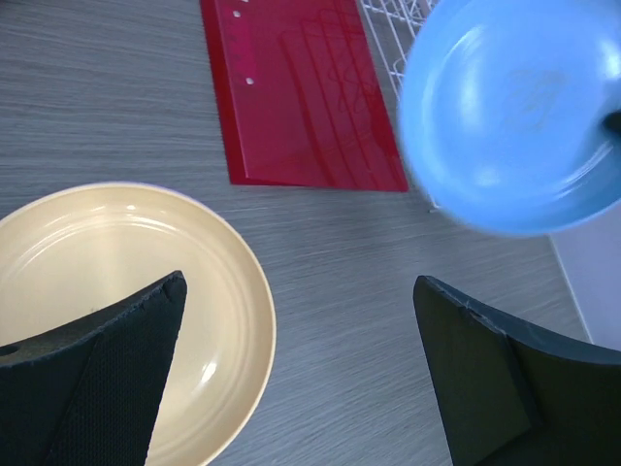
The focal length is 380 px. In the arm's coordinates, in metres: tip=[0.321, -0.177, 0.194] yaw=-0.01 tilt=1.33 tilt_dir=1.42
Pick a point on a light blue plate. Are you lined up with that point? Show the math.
Light blue plate: at (511, 83)
Going straight down, the gripper lands at: (190, 338)
Offset right in the image ≈ 0.166 m
Offset up in the image ≈ 0.173 m
Image right, in the arm's axes = (cos(yaw), sin(yaw)) = (cos(-0.01), sin(-0.01)) = (1.000, -0.010)
Image up, in the arm's axes = (-sin(yaw), cos(yaw)) = (0.010, 1.000)
Move = offset right × image right + offset up × image up = 0.166 × (1.000, -0.010) + 0.173 × (0.010, 1.000) = (0.168, 0.171) m
New position = tip + move = (0.321, -0.177) + (0.168, 0.171) = (0.489, -0.006) m
Length of the move = √(0.168² + 0.171²) = 0.240 m
Lined up (within 0.02 m)? 0.240 ≥ 0.02, so no
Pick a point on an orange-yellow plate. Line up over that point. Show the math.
Orange-yellow plate: at (82, 247)
Going straight down, the gripper lands at: (190, 338)
Offset right in the image ≈ -0.082 m
Offset up in the image ≈ 0.054 m
Image right, in the arm's axes = (cos(yaw), sin(yaw)) = (cos(-0.01), sin(-0.01)) = (1.000, -0.010)
Image up, in the arm's axes = (-sin(yaw), cos(yaw)) = (0.010, 1.000)
Move = offset right × image right + offset up × image up = -0.082 × (1.000, -0.010) + 0.054 × (0.010, 1.000) = (-0.081, 0.055) m
New position = tip + move = (0.321, -0.177) + (-0.081, 0.055) = (0.240, -0.122) m
Length of the move = √((-0.081)² + 0.055²) = 0.098 m
Lined up already (within 0.02 m)? 0.098 ≥ 0.02, so no
